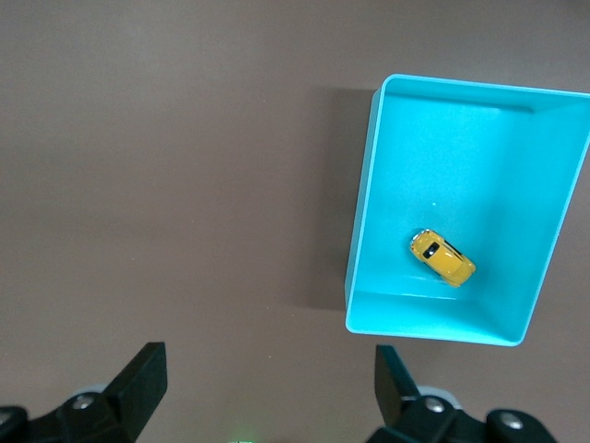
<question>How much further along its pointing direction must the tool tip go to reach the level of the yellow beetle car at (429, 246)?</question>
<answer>342 mm</answer>
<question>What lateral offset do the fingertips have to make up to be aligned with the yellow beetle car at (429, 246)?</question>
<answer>right 202 mm</answer>
